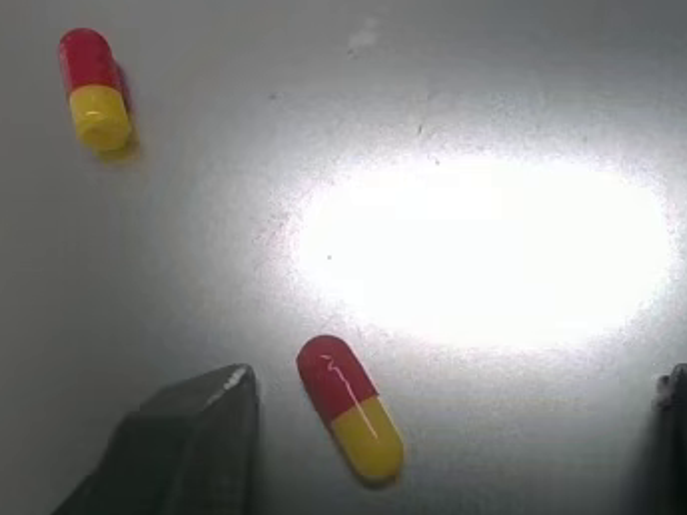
Operator: What's the real length of the pinched capsule seen at [90, 74], longest dimension?
[1] 33 millimetres [2] 19 millimetres
Robot: [2]
Operator: How far does the camera sit from the pinched capsule seen at [90, 74]?
[1] 408 millimetres [2] 112 millimetres [3] 59 millimetres [4] 214 millimetres
Robot: [2]
